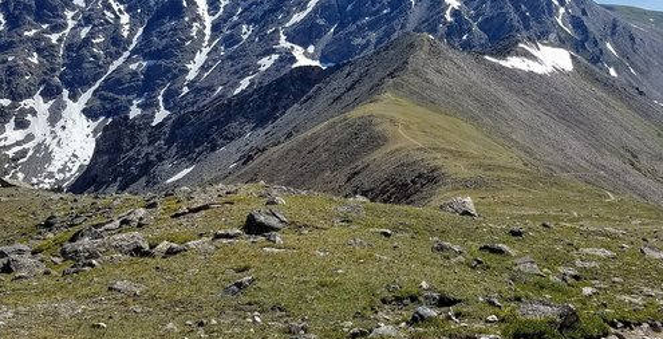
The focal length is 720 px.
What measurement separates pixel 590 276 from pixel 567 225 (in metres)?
18.2

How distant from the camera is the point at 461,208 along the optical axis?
176ft

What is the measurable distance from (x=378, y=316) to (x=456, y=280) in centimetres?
576

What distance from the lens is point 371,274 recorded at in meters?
30.6

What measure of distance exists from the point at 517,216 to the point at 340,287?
37049 mm

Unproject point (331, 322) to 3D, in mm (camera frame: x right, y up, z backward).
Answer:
(19, -5413, -25606)

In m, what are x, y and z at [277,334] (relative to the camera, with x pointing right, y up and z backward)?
(-1.78, -5.56, -24.54)

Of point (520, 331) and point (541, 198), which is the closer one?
point (520, 331)

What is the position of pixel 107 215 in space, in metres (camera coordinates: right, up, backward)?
(-14.08, -2.91, -47.22)

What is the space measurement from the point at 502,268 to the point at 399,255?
4.89 metres

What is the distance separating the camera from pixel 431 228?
40862 millimetres

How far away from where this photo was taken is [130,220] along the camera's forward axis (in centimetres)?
4230

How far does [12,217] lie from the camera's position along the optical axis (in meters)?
55.1

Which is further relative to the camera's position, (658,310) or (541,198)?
(541,198)

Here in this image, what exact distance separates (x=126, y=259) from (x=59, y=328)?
30.1 feet

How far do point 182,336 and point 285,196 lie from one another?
23735 millimetres

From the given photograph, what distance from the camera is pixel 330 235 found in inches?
1455

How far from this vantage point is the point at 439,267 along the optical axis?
107 ft

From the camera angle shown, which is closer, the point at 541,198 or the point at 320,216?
the point at 320,216

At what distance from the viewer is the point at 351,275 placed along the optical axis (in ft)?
99.2

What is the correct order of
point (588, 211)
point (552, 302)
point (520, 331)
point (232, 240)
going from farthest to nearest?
point (588, 211) → point (232, 240) → point (552, 302) → point (520, 331)

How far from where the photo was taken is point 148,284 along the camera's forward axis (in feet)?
99.6

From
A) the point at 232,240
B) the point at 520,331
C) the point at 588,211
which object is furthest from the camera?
the point at 588,211
